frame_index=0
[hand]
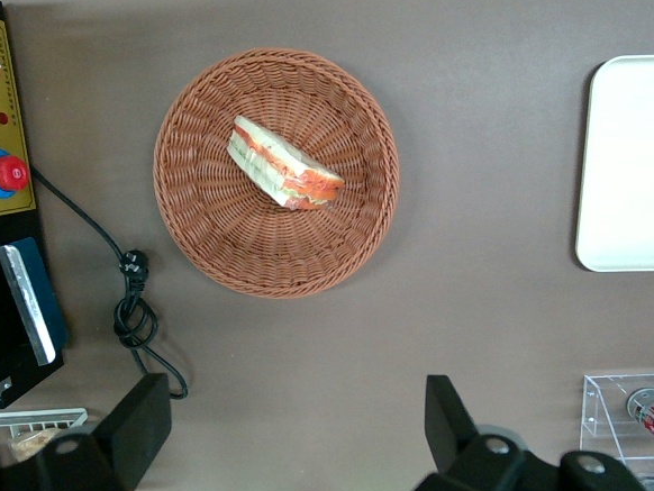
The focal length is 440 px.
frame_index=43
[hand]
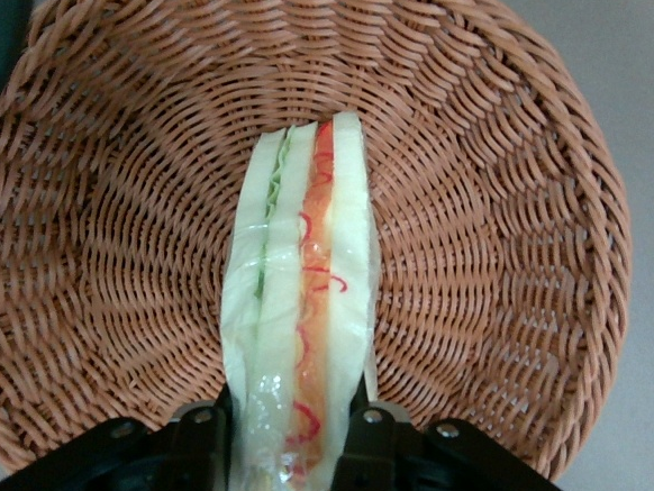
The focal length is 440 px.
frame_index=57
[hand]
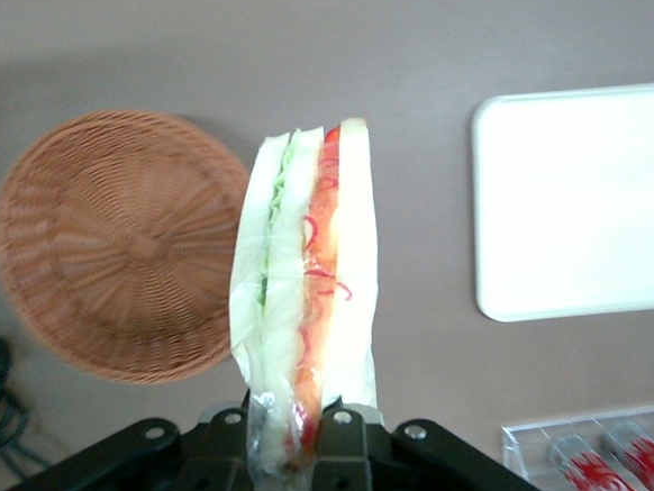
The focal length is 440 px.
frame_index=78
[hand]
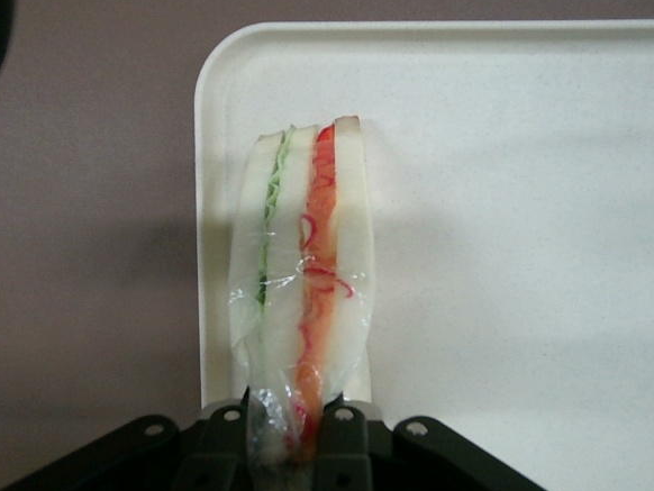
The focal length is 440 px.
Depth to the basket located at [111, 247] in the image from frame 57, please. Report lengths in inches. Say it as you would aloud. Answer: twenty inches
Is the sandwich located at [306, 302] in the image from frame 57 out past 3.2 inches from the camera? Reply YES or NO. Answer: YES
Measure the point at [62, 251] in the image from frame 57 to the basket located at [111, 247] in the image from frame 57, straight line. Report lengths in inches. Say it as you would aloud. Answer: two inches
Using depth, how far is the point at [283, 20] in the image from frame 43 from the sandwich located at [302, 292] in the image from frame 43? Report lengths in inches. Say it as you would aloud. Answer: five inches
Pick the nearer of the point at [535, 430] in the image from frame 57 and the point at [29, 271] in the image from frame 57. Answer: the point at [29, 271] in the image from frame 57
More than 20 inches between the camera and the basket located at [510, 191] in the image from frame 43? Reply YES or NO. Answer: NO
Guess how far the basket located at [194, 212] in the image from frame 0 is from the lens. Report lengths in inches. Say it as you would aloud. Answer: twenty-two inches
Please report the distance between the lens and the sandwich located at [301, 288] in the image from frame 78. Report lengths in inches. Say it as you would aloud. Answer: five inches
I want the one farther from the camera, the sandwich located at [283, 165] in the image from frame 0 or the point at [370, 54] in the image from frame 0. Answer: the point at [370, 54] in the image from frame 0
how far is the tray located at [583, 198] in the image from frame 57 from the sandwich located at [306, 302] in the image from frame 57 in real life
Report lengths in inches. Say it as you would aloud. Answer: nineteen inches
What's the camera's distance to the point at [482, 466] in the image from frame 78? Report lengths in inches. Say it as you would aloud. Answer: four inches
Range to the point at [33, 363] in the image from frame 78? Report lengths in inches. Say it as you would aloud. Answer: nine inches
